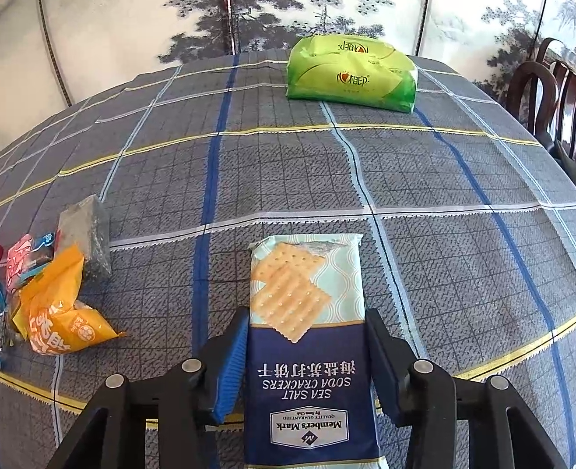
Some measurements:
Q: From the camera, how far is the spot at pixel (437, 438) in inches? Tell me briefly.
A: I'd say 1.7 in.
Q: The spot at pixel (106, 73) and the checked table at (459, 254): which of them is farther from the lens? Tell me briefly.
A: My answer is the spot at pixel (106, 73).
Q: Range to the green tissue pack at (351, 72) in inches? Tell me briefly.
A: About 8.8 in.
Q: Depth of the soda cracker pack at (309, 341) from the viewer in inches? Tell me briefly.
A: 4.0 in.
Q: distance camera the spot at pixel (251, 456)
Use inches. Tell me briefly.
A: 2.9 in or so.
